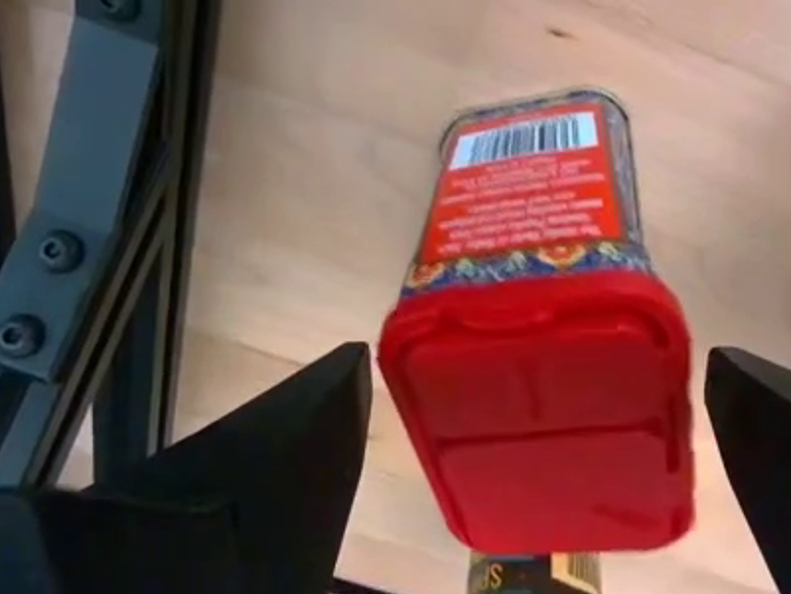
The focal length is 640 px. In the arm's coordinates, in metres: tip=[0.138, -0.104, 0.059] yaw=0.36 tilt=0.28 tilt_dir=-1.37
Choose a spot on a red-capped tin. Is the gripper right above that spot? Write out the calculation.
Red-capped tin: pixel (537, 322)
Where the gripper would land: (524, 373)
Offset right in the picture ≈ 0.001 m
Offset up in the picture ≈ 0.022 m
Picture right, in the arm's axes = (cos(yaw), sin(yaw)) = (cos(0.36), sin(0.36)) = (0.936, 0.352)
Picture up, in the arm's axes = (-sin(yaw), cos(yaw)) = (-0.352, 0.936)
Move = offset right × picture right + offset up × picture up = 0.001 × (0.936, 0.352) + 0.022 × (-0.352, 0.936) = (-0.007, 0.021) m
Target = tip + move = (0.138, -0.104) + (-0.007, 0.021) = (0.131, -0.083) m
Distance to move = √((-0.007)² + 0.021²) = 0.022 m
Lined up (within 0.02 m)? 0.022 ≥ 0.02, so no
